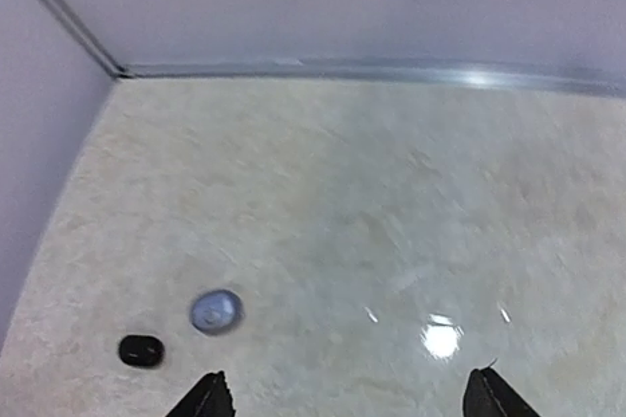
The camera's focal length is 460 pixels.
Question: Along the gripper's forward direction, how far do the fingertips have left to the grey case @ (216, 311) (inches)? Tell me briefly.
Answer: Close to 11.9 inches.

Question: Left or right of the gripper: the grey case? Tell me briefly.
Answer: Left for the grey case.

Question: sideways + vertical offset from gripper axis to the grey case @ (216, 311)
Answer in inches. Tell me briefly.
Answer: It's 5.5 inches to the left and 10.5 inches down.

